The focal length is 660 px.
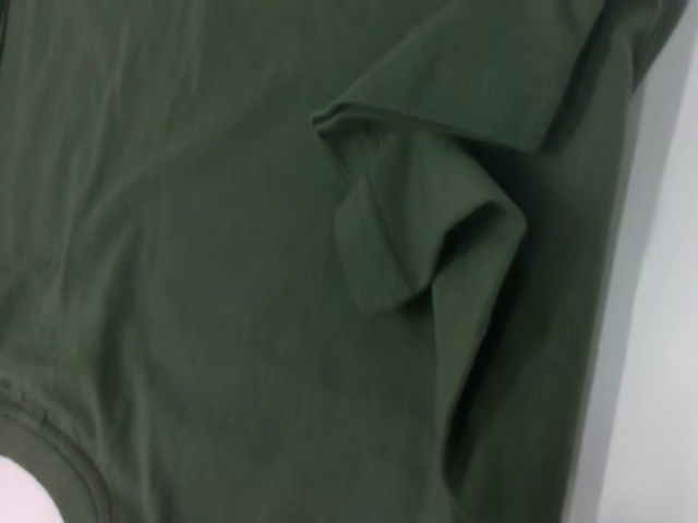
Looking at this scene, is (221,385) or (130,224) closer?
(221,385)

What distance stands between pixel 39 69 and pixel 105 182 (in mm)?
95

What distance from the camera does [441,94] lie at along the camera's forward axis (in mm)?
220

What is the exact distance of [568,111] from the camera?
0.217 m

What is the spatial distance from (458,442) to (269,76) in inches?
6.74

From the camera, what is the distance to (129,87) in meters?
0.330

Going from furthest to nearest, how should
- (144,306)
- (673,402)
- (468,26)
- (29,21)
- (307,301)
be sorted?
(29,21)
(144,306)
(307,301)
(468,26)
(673,402)

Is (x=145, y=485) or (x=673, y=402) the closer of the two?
(x=673, y=402)

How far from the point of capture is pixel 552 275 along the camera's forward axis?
21.2 cm

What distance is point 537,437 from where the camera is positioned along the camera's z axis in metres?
0.206

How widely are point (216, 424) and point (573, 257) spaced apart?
0.506 ft

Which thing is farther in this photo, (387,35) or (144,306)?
(144,306)

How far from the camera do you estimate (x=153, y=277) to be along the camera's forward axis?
0.986 ft

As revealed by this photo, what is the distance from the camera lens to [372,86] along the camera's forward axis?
0.743ft

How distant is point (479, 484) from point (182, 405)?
13.1cm

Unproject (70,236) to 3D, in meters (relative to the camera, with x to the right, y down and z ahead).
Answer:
(-0.143, -0.013, 0.333)

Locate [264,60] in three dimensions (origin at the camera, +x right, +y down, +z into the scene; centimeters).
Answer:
(-4.0, -8.9, 28.9)

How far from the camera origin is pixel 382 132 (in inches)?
9.39

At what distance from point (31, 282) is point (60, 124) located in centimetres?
8.5

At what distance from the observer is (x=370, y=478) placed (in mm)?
233

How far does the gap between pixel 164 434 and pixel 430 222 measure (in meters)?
0.150

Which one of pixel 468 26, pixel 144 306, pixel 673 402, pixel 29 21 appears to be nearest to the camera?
pixel 673 402

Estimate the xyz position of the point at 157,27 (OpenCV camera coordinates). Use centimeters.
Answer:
(-9.7, -11.6, 32.7)
